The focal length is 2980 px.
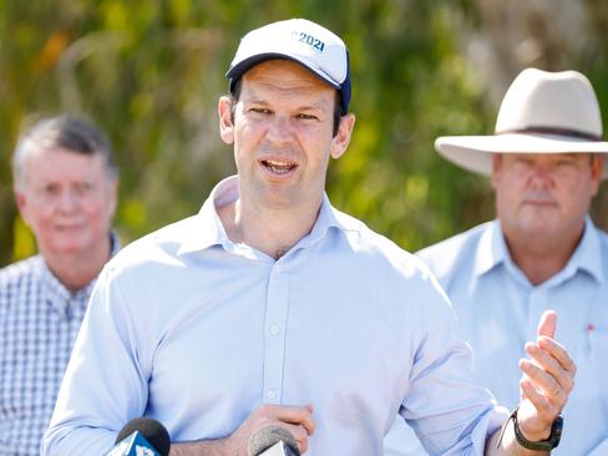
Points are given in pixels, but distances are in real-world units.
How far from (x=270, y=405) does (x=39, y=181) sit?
387 cm

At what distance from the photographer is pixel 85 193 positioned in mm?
9480

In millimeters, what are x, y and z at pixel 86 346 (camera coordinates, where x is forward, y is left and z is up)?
(6037, 440, -241)

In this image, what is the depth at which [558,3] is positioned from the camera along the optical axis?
46.5 ft

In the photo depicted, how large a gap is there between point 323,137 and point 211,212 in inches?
14.0

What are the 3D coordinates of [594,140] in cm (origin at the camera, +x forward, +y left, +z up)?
(955, -93, 28)

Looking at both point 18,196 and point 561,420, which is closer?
point 561,420

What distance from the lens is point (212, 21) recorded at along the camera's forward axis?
53.8 feet

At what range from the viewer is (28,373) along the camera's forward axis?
359 inches

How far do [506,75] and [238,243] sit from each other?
27.3ft

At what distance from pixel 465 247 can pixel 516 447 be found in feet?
11.5

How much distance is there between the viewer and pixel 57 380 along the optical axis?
9.14 m

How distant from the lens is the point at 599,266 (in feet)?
29.7

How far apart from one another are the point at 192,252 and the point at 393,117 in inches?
406

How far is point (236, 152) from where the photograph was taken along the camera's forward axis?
20.3 ft

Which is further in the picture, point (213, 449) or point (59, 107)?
point (59, 107)

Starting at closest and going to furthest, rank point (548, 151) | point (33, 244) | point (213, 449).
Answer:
point (213, 449) < point (548, 151) < point (33, 244)

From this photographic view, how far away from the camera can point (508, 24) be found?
1443 centimetres

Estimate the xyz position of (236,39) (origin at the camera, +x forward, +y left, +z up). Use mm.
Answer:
(15564, 354, 985)

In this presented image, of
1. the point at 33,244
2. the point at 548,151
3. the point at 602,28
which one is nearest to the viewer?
the point at 548,151

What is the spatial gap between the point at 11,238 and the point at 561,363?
13.6 metres

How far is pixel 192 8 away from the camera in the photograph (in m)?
16.4

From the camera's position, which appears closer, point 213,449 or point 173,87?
point 213,449
